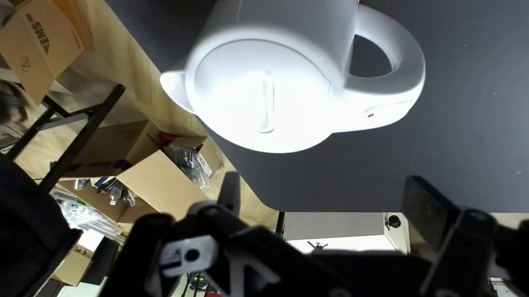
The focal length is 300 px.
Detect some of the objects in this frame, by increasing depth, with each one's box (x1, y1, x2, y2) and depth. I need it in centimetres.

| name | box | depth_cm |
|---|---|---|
| white electric kettle | [160, 0, 425, 153] | 19.8 |
| black jacket | [0, 154, 82, 297] | 44.3 |
| cardboard box | [0, 0, 91, 105] | 114.7 |
| cardboard box | [60, 121, 207, 223] | 168.8 |
| black metal stand | [6, 85, 125, 192] | 182.2 |
| clear plastic bag | [164, 146, 210, 193] | 183.7 |
| cardboard box | [170, 136, 222, 178] | 193.8 |
| clear plastic bag | [60, 200, 102, 228] | 315.2 |
| cardboard box | [52, 252, 91, 286] | 341.8 |

